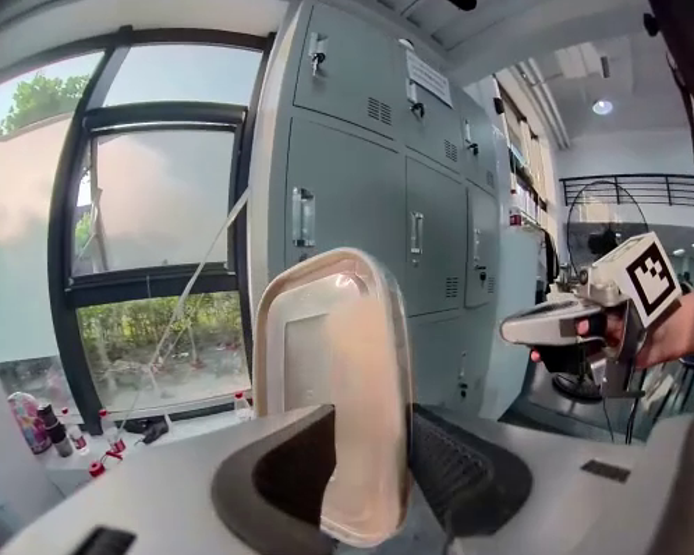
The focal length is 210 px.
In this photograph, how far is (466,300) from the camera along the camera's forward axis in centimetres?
66.0

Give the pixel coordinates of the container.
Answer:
(335, 382)

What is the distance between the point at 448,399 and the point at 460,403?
13.0 centimetres

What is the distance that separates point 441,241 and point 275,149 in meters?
0.480

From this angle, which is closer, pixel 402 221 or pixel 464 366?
pixel 402 221

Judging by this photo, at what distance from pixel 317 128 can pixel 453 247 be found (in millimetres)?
496

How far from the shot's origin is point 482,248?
27.90 inches

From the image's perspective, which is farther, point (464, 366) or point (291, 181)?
point (464, 366)

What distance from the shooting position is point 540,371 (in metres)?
1.237

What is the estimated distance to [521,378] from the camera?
3.271 feet

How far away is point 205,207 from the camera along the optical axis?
0.953 m

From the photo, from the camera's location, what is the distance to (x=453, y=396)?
666 mm

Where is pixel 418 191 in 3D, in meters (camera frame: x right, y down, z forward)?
(0.187, -0.234, 0.532)

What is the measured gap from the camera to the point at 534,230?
1.871m

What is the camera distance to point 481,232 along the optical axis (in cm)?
70.1

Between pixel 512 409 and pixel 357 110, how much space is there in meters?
1.693

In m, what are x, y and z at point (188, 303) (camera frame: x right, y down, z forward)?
(-0.751, 0.102, 0.879)

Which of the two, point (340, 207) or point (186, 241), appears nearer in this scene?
point (340, 207)
